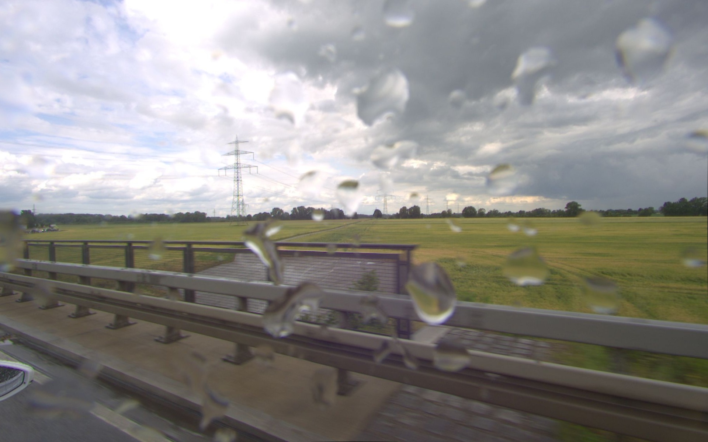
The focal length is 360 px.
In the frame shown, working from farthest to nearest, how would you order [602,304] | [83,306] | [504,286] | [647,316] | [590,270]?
[590,270] > [504,286] > [602,304] > [647,316] > [83,306]

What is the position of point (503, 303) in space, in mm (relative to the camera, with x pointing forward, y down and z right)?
(20898, 4214, 8635)

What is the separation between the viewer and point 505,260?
41.1 m

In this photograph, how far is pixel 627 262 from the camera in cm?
3795

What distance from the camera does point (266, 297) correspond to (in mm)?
29476

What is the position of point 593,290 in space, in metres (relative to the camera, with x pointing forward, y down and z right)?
(24.03, 4.02, 15.86)

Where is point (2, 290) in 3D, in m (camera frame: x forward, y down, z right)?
(8.83, 1.46, -8.58)

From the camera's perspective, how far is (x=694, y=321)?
56.6ft

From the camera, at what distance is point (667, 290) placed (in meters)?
24.6

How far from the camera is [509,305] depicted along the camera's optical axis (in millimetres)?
20508

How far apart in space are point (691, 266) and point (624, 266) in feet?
18.5

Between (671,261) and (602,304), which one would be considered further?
(671,261)

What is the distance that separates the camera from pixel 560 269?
35.1 meters

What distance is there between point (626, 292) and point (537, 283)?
18.3 ft

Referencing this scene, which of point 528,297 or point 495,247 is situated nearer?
point 528,297

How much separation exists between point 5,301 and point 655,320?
24265 millimetres

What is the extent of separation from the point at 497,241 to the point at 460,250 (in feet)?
63.8

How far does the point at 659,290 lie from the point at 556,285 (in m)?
6.04

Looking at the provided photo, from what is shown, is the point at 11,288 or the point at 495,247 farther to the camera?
the point at 495,247

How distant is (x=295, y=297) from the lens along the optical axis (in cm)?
2950

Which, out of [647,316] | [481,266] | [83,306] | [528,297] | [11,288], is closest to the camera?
[83,306]

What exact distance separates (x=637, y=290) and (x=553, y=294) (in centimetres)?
685

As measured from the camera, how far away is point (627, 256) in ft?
141
